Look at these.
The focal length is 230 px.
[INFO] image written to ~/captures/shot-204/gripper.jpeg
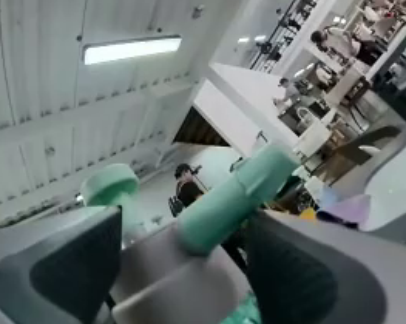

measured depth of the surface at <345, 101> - 10.5 ft
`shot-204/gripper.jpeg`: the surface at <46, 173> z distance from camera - 11.3 ft
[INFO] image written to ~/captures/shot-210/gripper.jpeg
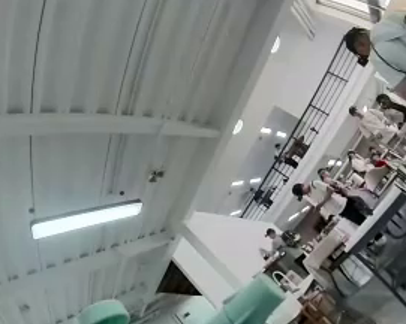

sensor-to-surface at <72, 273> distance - 8.0 ft
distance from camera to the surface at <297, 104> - 26.4 ft
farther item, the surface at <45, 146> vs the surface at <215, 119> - the surface at <215, 119>
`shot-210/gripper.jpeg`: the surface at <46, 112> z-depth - 5.3 ft
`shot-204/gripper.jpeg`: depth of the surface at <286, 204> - 12.9 ft
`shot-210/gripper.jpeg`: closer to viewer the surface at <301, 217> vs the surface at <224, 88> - the surface at <224, 88>
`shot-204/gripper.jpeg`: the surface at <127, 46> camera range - 6.6 ft
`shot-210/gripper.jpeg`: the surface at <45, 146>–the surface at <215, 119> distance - 6.8 ft
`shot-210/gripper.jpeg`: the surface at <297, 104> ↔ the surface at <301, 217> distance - 13.0 ft
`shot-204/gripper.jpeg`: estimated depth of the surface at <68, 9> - 5.0 ft
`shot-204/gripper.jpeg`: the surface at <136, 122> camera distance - 13.6 ft
